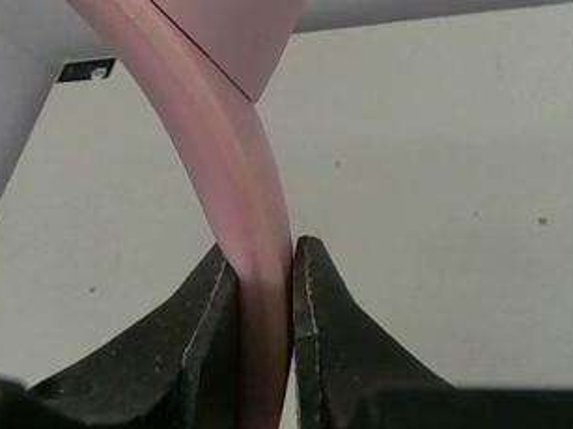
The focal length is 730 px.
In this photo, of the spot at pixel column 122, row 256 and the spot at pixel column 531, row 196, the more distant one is the spot at pixel column 122, row 256.
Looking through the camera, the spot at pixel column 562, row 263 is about 549 mm away.
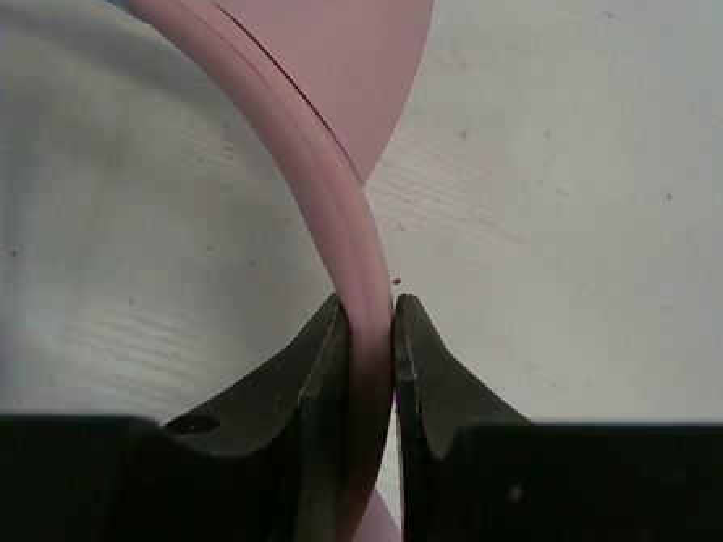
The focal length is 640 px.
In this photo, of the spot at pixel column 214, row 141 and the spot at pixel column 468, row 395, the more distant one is the spot at pixel column 214, row 141.
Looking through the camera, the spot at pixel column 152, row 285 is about 199 mm away.
